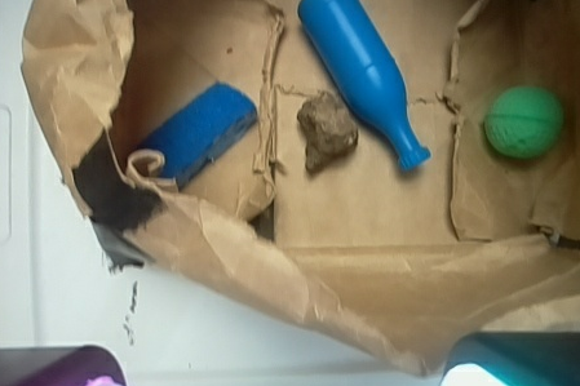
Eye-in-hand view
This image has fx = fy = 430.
> Scanning this image left to right, as in English, would you reach the green ball after or before the centre?
[a] after
[b] before
[a]
> Swinging the camera to the right, is the green ball lost from view earlier or later than the middle of the current shot?
[a] later
[b] earlier
[a]
